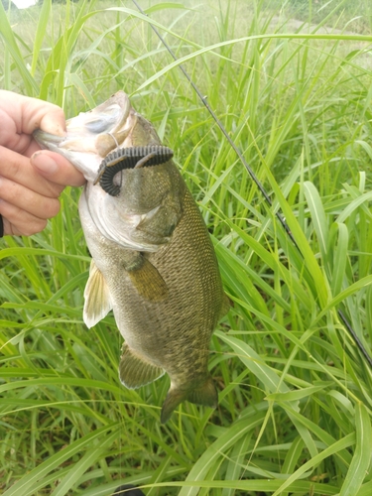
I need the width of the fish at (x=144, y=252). 13.0 cm.
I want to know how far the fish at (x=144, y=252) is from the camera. 73.8 cm.
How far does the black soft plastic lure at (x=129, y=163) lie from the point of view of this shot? 60.4 cm.
